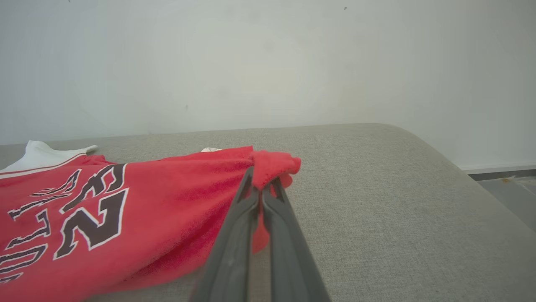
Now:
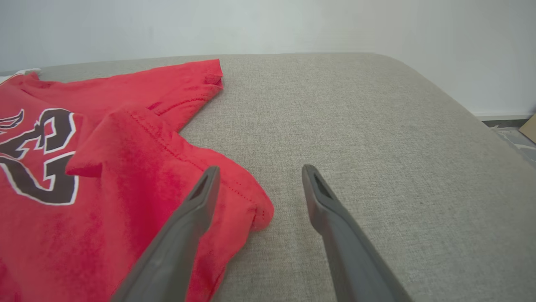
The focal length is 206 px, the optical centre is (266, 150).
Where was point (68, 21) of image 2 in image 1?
[118, 98]
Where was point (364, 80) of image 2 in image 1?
[376, 158]
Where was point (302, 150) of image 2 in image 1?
[328, 237]
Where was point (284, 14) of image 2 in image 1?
[300, 90]
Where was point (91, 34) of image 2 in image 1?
[136, 108]
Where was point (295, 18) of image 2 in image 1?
[310, 93]
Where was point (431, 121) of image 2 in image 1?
[441, 201]
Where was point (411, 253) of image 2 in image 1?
out of view
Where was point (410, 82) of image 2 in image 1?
[419, 158]
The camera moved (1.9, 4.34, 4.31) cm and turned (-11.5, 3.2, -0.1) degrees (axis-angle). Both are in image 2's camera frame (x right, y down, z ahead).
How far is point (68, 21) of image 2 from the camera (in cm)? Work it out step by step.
Match in image 1: (118, 98)
Lens distortion: too large to triangulate
Estimated depth ≈ 40.5 cm
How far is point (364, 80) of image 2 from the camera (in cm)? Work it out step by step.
Match in image 1: (376, 158)
Lens distortion: small
Without the rotation = (376, 158) rotated by (11.5, -3.2, 0.1) degrees = (363, 117)
Disparity in y = 117 − 80 = 37 px
Pixels from centre = 117 − 150 = -33 px
Depth = (focal length × move down − pixels from centre × move ahead) / disparity = (206 × 4.34 − (-33) × 4.31) / 37 = (894.04 − (-142.23)) / 37 = 1036.27 / 37 = 28.0 cm
